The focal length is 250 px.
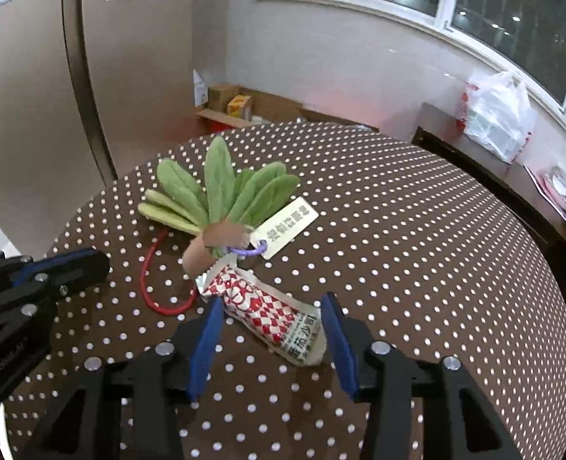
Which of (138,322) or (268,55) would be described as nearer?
(138,322)

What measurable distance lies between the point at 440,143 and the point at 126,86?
95.2 centimetres

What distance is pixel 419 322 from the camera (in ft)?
0.468

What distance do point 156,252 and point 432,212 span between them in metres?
0.244

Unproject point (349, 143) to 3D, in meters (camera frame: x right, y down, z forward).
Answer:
(0.078, -0.101, 0.276)

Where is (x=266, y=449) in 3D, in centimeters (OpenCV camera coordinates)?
(-0.6, 10.6, 8.7)

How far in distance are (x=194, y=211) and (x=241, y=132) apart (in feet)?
0.503

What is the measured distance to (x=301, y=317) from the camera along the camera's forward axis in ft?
0.429

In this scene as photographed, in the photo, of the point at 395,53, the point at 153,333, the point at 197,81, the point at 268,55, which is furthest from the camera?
the point at 197,81

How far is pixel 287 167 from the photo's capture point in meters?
0.229

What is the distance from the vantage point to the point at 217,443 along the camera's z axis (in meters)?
0.085

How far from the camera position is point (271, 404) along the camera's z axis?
0.341ft

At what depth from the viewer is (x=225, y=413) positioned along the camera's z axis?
97 mm

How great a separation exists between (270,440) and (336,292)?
9.6cm

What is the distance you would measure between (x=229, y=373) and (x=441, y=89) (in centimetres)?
109.6

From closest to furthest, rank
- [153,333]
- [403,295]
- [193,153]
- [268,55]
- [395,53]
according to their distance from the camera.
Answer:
[153,333], [403,295], [193,153], [395,53], [268,55]

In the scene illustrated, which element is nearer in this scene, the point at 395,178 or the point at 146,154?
the point at 395,178

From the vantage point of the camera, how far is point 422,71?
0.726 metres

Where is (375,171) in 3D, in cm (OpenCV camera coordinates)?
(9.6, -6.1, 24.5)

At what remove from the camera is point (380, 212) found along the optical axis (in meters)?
0.205

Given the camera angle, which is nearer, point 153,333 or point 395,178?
point 153,333

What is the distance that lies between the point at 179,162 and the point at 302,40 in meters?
1.040

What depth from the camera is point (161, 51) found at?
642 mm
